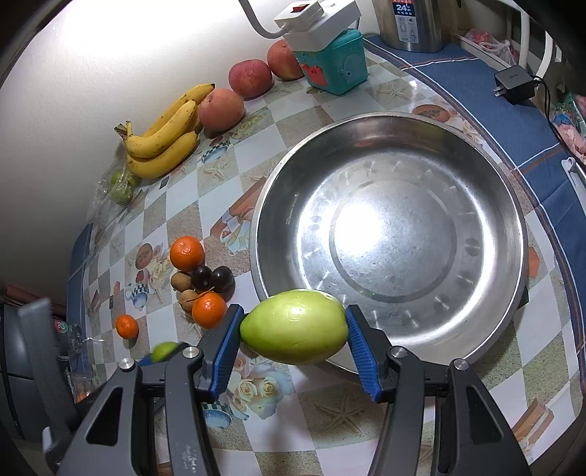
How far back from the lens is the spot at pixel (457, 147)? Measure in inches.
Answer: 5.9 inches
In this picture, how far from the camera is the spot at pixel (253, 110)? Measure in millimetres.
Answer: 306 millimetres
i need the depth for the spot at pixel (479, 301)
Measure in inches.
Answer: 5.1 inches
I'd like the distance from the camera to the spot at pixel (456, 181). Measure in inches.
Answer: 6.4 inches
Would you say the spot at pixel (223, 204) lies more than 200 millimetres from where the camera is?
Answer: yes
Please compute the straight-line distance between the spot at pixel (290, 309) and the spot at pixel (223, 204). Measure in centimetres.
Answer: 19.9 centimetres
